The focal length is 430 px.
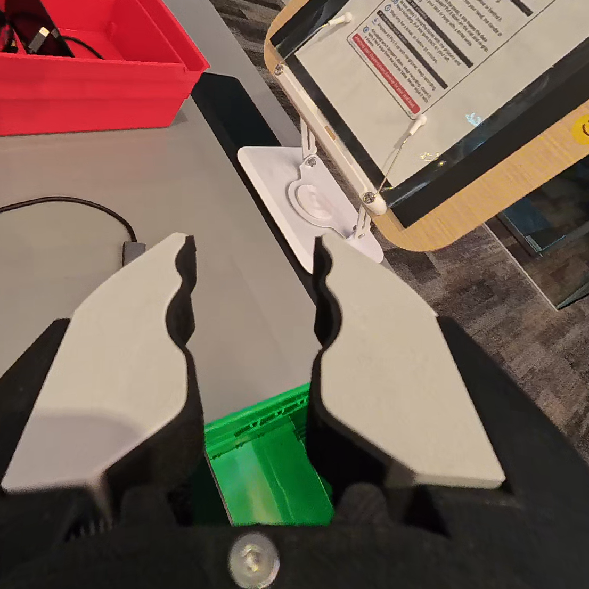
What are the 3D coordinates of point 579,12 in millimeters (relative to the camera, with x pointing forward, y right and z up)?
(352, 229, 231)

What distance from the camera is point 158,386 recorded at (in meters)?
0.077

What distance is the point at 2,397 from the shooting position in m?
0.073

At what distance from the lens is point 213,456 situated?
1.152 feet

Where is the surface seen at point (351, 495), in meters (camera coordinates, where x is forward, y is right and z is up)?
(0.063, 0.007, -0.028)

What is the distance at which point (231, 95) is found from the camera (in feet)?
2.152

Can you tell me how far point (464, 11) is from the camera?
395mm

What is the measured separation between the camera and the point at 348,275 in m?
0.109

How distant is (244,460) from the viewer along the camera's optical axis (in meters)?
0.370

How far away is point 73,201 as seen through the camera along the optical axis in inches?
15.88

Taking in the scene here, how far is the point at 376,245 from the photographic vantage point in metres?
0.640

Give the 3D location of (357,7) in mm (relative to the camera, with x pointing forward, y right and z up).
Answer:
(444, 65, 309)
